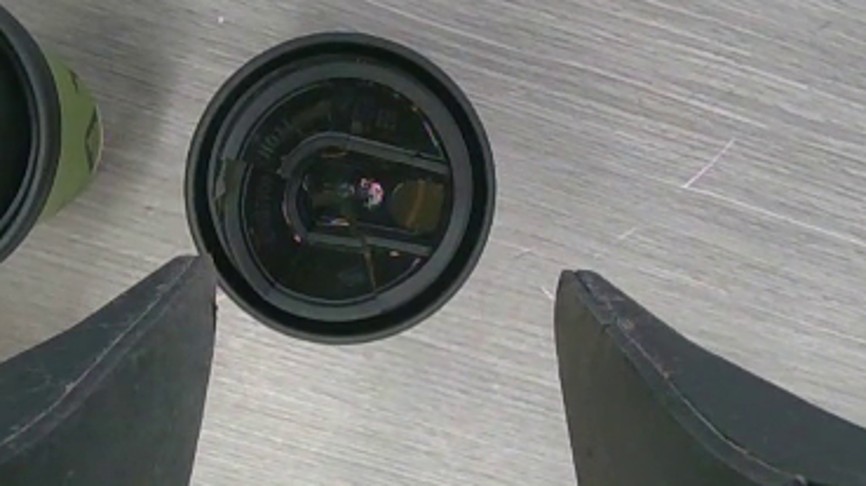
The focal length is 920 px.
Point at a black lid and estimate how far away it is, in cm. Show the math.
Location: (339, 172)
Opposite edges: (232, 79), (449, 297)
Size in pixels = √((449 - 232)² + (297 - 79)²) = 308 px
Actual size ≈ 8.7 cm
Depth = focal length × actual size / size in pixels = 920 × 8.7 / 308 = 26.0 cm
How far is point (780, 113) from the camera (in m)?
0.37
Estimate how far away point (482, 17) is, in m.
0.36
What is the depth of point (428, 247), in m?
0.26
